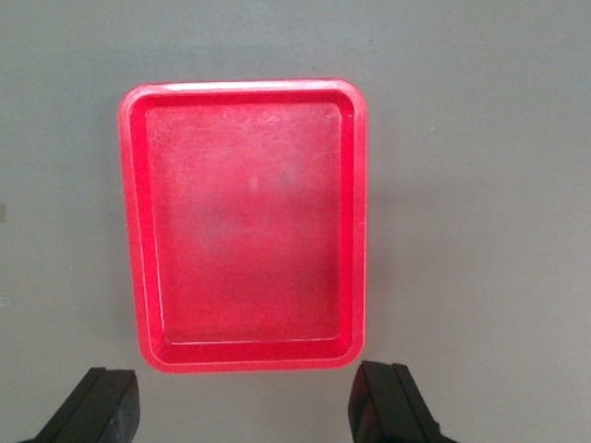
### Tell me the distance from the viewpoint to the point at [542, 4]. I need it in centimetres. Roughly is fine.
53 cm.

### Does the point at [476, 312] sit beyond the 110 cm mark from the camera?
No.

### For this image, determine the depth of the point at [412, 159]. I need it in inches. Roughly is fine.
22 in.

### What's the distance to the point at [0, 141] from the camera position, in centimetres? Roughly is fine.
53 cm.

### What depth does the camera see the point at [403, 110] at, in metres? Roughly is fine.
0.55 m.

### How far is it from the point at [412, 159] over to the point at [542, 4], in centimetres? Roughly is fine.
21 cm.

